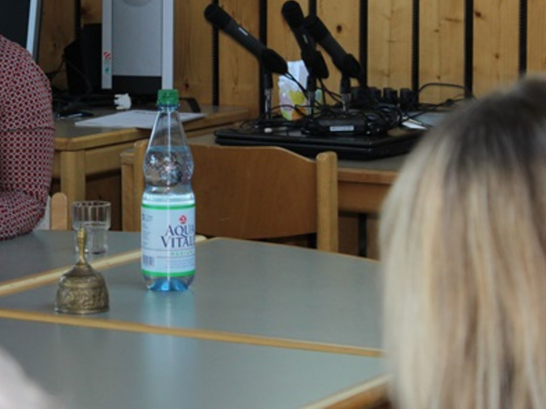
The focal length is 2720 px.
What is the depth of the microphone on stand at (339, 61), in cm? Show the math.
Edges: (305, 16), (351, 103)
Actual size ≈ 27.6 cm
Size in the image = √((351 - 305)² + (103 - 16)²) = 98 px
Distance = focal length × actual size / size in the image = 2720 × 27.6 / 98 = 766.0 cm
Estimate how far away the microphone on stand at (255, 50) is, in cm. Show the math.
Edges: (208, 4), (271, 107)
Actual size ≈ 33.4 cm
Size in the image = √((271 - 208)² + (107 - 4)²) = 121 px
Distance = focal length × actual size / size in the image = 2720 × 33.4 / 121 = 750.8 cm
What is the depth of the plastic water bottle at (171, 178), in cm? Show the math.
Edges: (169, 88), (167, 291)
Actual size ≈ 31.8 cm
Size in the image = √((169 - 167)² + (291 - 88)²) = 203 px
Distance = focal length × actual size / size in the image = 2720 × 31.8 / 203 = 426.1 cm
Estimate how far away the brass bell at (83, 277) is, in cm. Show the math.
Edges: (82, 227), (82, 315)
Actual size ≈ 13.4 cm
Size in the image = 315 - 227 = 88 px
Distance = focal length × actual size / size in the image = 2720 × 13.4 / 88 = 414.2 cm
